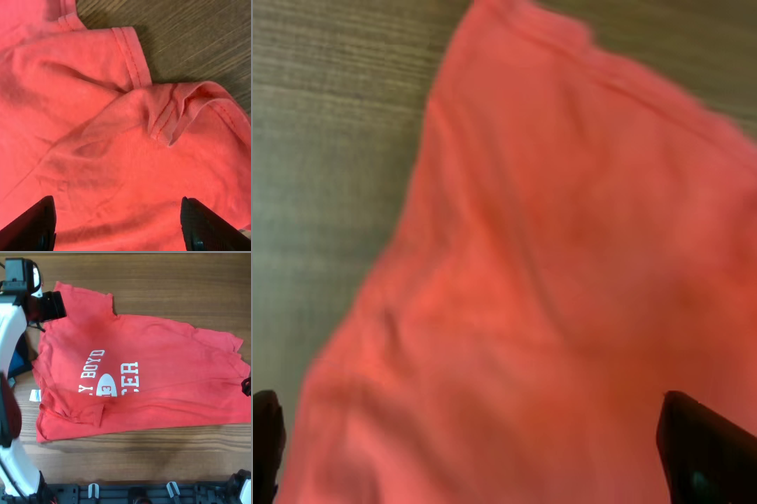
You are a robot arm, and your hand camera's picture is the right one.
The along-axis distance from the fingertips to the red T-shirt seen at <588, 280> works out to 11 centimetres.
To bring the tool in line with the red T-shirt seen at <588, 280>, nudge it right.
